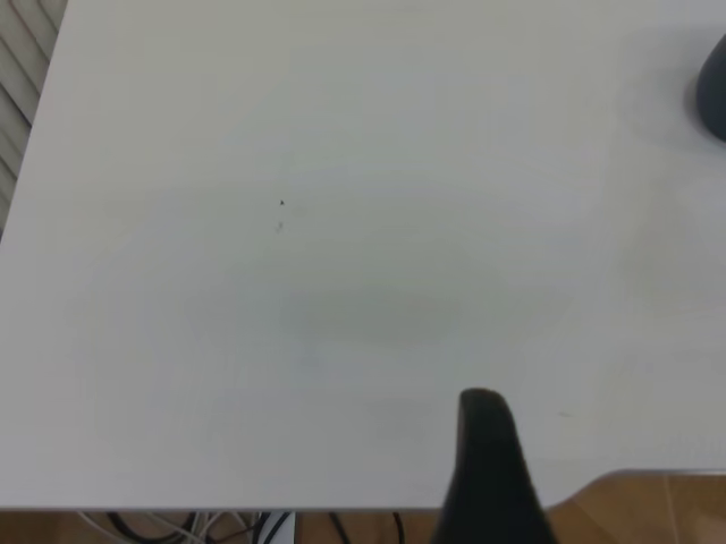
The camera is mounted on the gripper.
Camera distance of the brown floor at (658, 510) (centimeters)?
The brown floor at (658, 510) sits about 132.3 centimeters away.
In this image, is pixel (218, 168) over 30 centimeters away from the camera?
yes
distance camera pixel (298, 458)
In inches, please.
Pixel (298, 458) sits about 18.1 inches away.
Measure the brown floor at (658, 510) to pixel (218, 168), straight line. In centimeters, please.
Roughly 113.8 centimeters.
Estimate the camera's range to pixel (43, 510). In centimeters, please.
Roughly 45.2 centimeters.
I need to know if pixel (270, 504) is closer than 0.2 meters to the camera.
no
